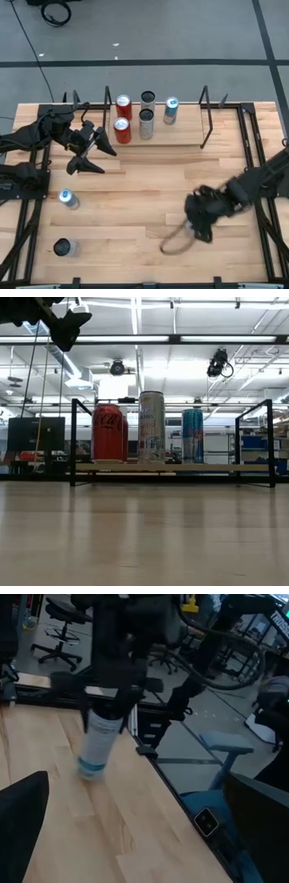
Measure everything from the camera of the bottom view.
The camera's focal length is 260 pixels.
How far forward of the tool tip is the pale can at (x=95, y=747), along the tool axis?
13 inches
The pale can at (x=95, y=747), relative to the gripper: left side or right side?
left
